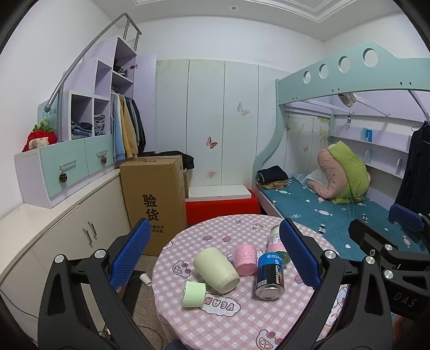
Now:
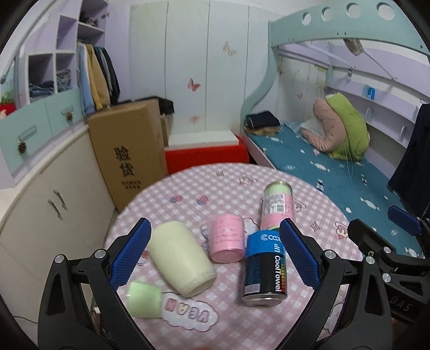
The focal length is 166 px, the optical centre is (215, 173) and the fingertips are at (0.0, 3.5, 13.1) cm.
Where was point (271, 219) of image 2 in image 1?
[274, 247]
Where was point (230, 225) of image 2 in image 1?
[248, 250]
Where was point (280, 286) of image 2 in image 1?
[278, 281]
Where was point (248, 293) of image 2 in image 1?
[258, 286]
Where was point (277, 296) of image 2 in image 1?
[277, 286]
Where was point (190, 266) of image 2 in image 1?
[223, 271]
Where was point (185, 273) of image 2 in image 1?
[220, 275]
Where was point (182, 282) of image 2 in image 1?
[218, 281]
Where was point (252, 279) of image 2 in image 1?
[261, 278]
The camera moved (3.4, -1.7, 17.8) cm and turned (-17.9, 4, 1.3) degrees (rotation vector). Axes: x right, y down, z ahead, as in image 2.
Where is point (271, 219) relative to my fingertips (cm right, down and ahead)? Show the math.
In image 1: (274, 247)
Lens distortion: too large to triangulate
Depth ~ 26.4 cm
Right of the camera ~ 9.6 cm
Down from the camera ~ 7.9 cm
Offset = (right, down, depth) - fingertips = (9.6, 7.9, 26.4) - (0.0, 3.5, 13.1) = (9.6, 4.4, 13.3) cm
Between the fingers? no
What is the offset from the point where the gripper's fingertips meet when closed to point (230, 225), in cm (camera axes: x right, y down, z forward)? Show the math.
In image 1: (248, 250)
Lens distortion: too large to triangulate
Depth ~ 26.2 cm
Right of the camera ~ 2.5 cm
Down from the camera ~ 8.5 cm
Offset = (right, down, depth) - fingertips = (2.5, 8.5, 26.2) - (0.0, 3.5, 13.1) = (2.5, 5.0, 13.1) cm
Between the fingers? no
